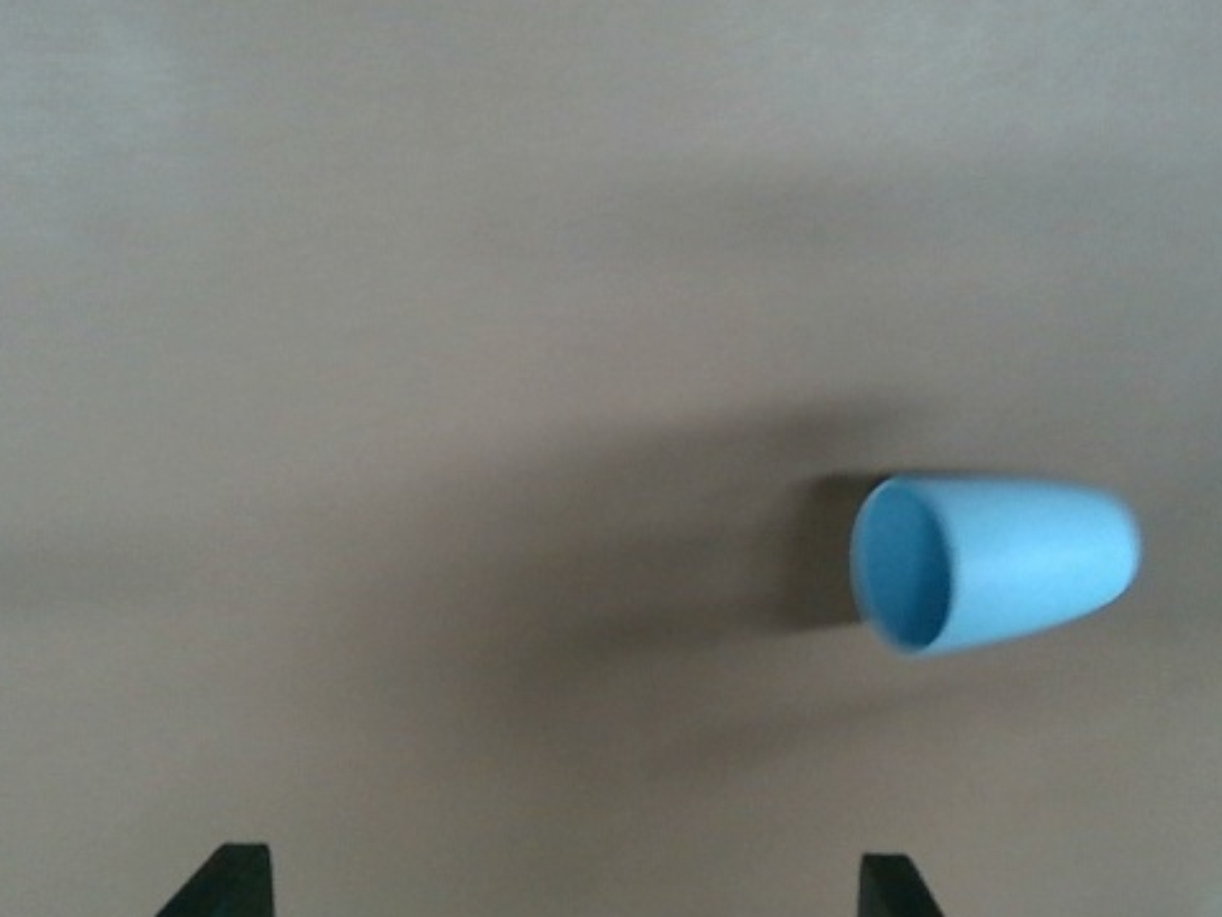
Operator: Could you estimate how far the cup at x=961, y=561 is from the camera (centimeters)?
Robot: about 40.0 centimeters
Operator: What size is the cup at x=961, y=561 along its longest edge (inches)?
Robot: about 4.9 inches
